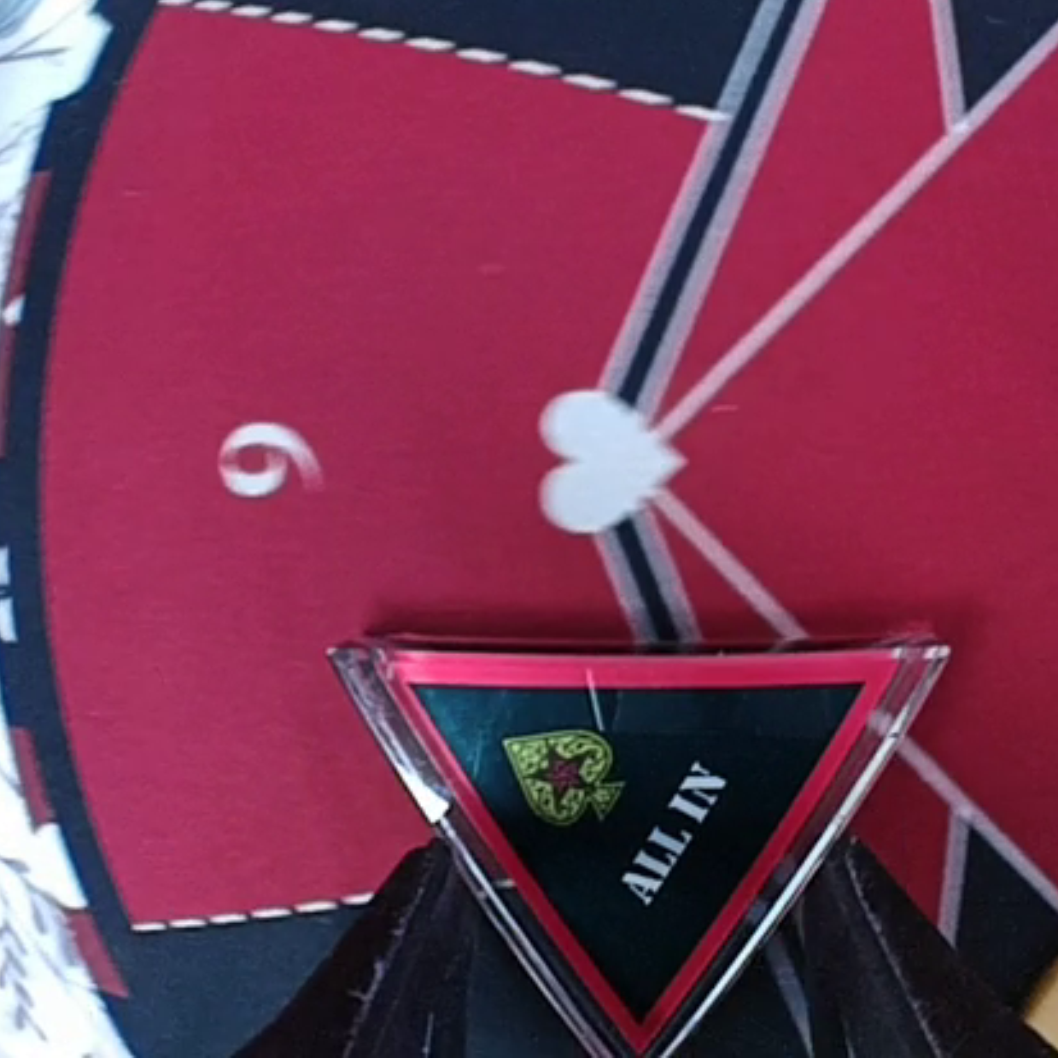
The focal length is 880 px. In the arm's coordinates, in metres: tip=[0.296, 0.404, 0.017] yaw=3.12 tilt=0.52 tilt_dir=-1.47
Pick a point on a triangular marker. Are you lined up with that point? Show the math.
Triangular marker: at (639, 808)
Going straight down, the gripper lands at: (636, 885)
Offset right in the image: about 0.001 m
Offset up in the image: about 0.012 m
Image right, in the arm's axes = (cos(yaw), sin(yaw)) = (cos(3.12), sin(3.12)) = (-1.000, 0.022)
Image up, in the arm's axes = (-sin(yaw), cos(yaw)) = (-0.022, -1.000)
Move = offset right * image right + offset up * image up = 0.001 * (-1.000, 0.022) + 0.012 * (-0.022, -1.000) = (-0.001, -0.012) m
Goal = tip + move = (0.296, 0.404) + (-0.001, -0.012) = (0.295, 0.392) m
Length of the move = sqrt((-0.001)^2 + (-0.012)^2) = 0.012 m
Lined up (within 0.02 m)? 0.012 < 0.02, so yes
